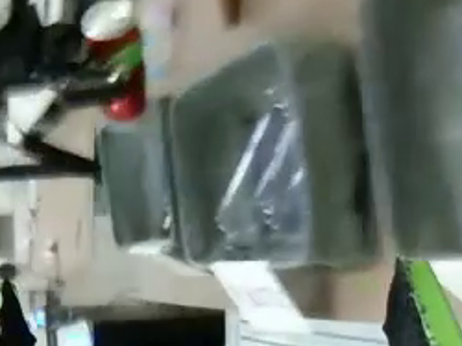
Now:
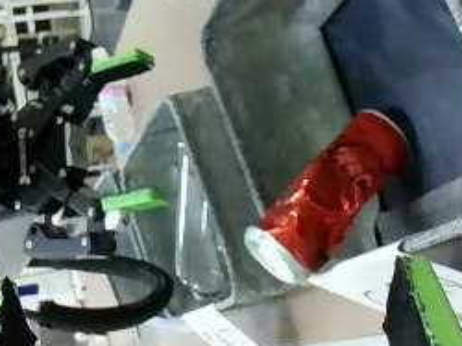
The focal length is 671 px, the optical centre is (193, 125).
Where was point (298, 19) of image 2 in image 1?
[454, 2]
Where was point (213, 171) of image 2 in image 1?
[313, 130]
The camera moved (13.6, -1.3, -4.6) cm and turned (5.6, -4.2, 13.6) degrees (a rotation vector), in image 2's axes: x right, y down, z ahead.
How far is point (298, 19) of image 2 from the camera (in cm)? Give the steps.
Same point in image 1: (454, 2)
Lens distortion: too large to triangulate
Estimated depth: about 55.1 cm
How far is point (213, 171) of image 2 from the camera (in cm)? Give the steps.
Same point in image 1: (313, 130)
Lens distortion: small
With the camera's turn undone = (313, 130) rotated by (-5.6, 4.2, -13.6) degrees = (370, 161)
Disparity in x = 370 - 213 = 157 px
Pixels from centre = 370 - 193 = 177 px
Depth = (focal length * move right - pixels from centre * move ahead) / disparity = (671 * 13.6 - 177 * (-4.6)) / 157 = (9125.6 - (-814.2)) / 157 = 9939.8 / 157 = 63.3 cm
